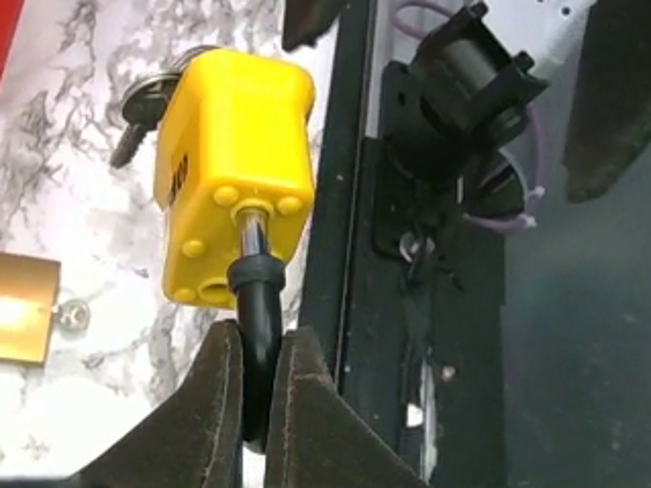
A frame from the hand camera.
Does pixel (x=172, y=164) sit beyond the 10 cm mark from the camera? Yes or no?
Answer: yes
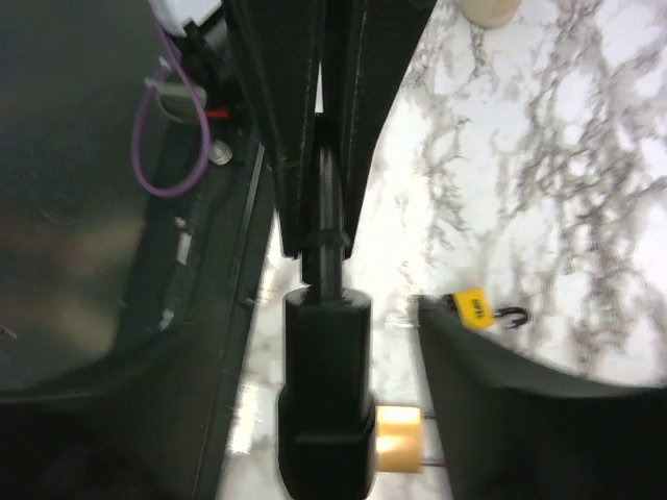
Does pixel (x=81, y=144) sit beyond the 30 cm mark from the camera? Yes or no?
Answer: yes
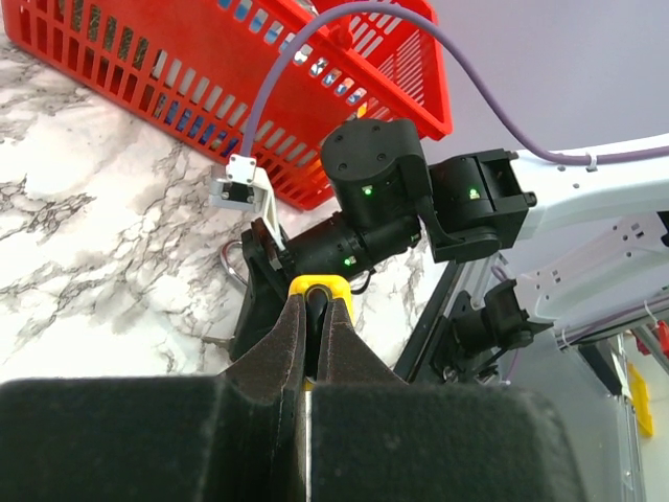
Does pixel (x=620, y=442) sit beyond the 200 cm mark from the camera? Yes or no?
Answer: no
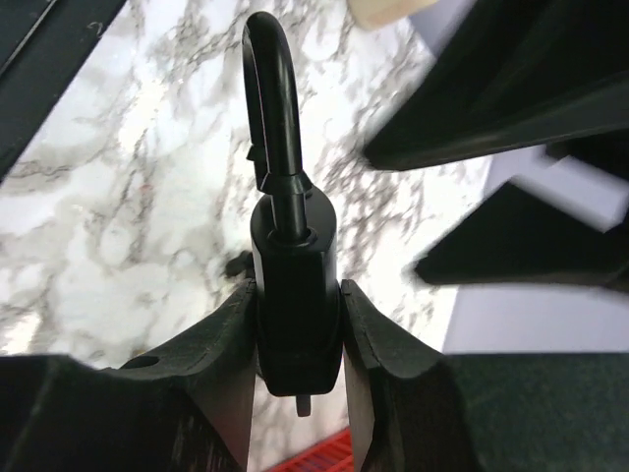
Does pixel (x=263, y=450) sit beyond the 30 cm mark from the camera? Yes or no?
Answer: yes
